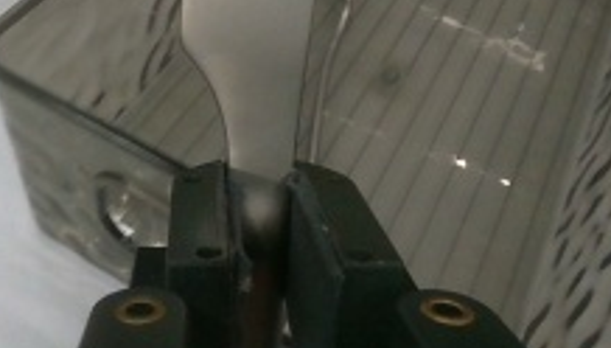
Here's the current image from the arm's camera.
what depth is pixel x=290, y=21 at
98 mm
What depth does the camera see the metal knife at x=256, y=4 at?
97 mm
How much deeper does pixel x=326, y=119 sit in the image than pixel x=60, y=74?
73 mm
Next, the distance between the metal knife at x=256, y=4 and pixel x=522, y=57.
204 mm
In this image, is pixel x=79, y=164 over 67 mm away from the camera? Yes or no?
Yes
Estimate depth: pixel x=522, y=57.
276 mm
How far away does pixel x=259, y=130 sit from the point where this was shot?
97 mm
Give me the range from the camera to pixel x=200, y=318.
75 mm
